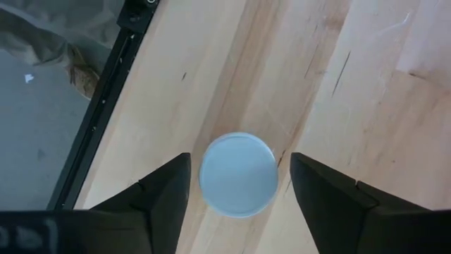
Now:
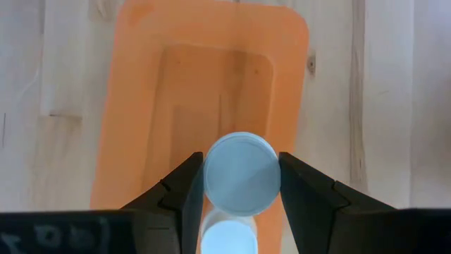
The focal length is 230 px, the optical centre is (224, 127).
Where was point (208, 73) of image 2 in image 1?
out of view
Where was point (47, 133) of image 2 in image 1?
[400, 94]
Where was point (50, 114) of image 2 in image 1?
[410, 73]
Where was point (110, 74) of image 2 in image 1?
out of view
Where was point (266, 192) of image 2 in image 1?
moved
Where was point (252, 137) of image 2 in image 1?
moved
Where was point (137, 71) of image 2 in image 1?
out of view
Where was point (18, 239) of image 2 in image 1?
on the gripper
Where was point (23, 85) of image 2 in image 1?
[386, 22]
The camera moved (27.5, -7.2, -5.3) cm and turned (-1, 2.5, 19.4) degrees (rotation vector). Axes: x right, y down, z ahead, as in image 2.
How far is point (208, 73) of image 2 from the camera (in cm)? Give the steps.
Same point in image 1: out of view, so can't triangulate
Estimated depth ≈ 21.5 cm
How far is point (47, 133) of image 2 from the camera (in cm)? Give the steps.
Same point in image 1: (400, 94)
Lens distortion: small
With the camera's turn undone = (400, 94) rotated by (1, -2.5, -19.4) degrees = (365, 37)
Parallax in x = 365 − 47 = 318 px
Pixels from centre = 365 − 224 = 141 px
Depth = (focal length × move right − pixels from centre × move ahead) ÷ parallax = (230 × 27.5 − 141 × (-5.3)) ÷ 318 = (6325 − (-747.3)) ÷ 318 = 7072.3 ÷ 318 = 22.2 cm
